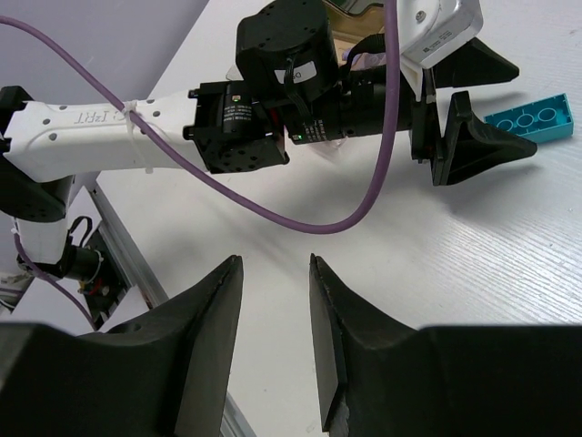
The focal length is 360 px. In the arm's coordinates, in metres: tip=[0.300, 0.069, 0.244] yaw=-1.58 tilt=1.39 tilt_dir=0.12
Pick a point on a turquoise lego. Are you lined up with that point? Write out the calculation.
Turquoise lego: at (544, 120)
Spot straight below the gripper: (426, 337)
Error right in the image ≈ 0.134 m
Error up in the image ≈ 0.167 m
Image right, in the arm's axes = (cos(yaw), sin(yaw)) = (cos(-1.58), sin(-1.58)) = (-0.009, -1.000)
Image up, in the arm's axes = (-sin(yaw), cos(yaw)) = (1.000, -0.009)
Move = error right · image right + error up · image up = 0.134 · (-0.009, -1.000) + 0.167 · (1.000, -0.009) = (0.166, -0.136) m
New position = tip + move = (0.300, 0.069) + (0.166, -0.136) = (0.466, -0.067) m
Distance to move = √(0.166² + (-0.136)²) = 0.215 m
Lined up (within 0.02 m)? 0.215 ≥ 0.02, so no
